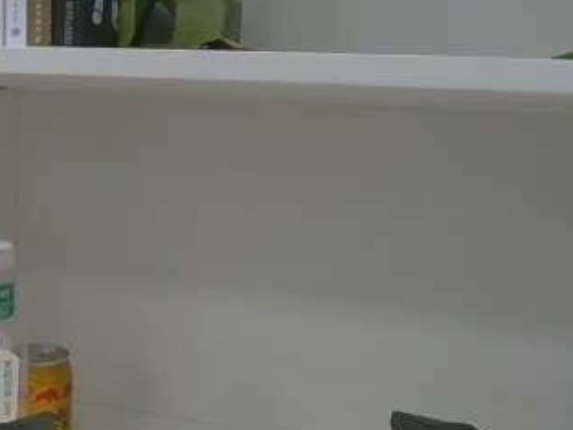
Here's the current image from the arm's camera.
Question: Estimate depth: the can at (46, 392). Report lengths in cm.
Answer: 59.6 cm.

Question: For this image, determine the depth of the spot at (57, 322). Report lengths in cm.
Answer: 74.2 cm.

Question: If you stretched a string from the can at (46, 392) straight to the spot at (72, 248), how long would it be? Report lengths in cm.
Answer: 18.0 cm.

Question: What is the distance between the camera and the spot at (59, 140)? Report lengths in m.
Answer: 0.723 m.

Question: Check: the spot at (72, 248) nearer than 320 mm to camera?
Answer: No.

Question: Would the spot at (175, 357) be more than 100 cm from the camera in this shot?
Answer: No.

